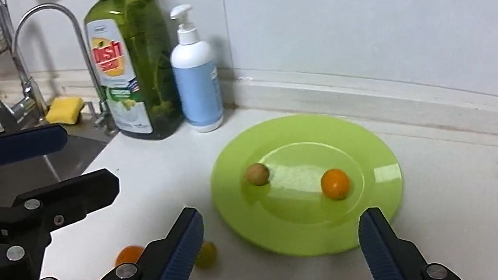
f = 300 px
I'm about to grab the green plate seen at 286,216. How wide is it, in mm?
215

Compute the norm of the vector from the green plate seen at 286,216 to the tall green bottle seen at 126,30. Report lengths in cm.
29.4

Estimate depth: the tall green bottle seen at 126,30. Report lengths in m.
0.319

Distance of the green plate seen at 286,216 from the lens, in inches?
11.9

